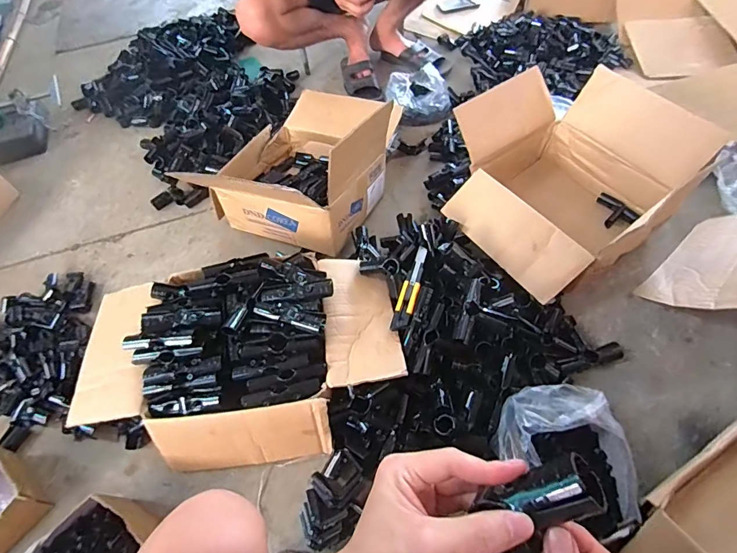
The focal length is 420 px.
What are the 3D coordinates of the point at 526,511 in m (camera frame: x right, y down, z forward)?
(0.097, 0.145, 0.270)

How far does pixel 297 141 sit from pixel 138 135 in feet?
1.883

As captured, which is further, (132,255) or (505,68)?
(505,68)

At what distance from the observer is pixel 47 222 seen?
1.132m

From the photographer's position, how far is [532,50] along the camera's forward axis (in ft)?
4.651

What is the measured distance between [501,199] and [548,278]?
192mm

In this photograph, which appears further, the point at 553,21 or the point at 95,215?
the point at 553,21

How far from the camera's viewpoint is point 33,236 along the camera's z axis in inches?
43.56

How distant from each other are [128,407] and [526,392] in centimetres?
66.1

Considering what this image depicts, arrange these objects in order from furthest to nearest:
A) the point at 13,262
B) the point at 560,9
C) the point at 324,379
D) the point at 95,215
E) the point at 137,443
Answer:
the point at 560,9 > the point at 95,215 > the point at 13,262 > the point at 137,443 > the point at 324,379

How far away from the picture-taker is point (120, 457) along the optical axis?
2.636 ft

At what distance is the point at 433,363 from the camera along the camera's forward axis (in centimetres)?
76.8

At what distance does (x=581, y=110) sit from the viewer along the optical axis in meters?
1.029

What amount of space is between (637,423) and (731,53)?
56.64 inches

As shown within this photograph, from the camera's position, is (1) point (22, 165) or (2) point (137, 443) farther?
(1) point (22, 165)

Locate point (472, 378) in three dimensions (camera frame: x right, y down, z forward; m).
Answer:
(0.185, 0.181, 0.772)

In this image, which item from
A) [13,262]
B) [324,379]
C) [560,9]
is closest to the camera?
[324,379]

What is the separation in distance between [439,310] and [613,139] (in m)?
0.638

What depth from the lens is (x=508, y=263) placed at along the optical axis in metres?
0.897

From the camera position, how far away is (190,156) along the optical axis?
1160 mm

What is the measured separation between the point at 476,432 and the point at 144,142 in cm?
120.8

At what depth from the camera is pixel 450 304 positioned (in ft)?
2.696

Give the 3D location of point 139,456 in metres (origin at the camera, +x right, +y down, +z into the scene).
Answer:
(-0.435, 0.341, 0.808)
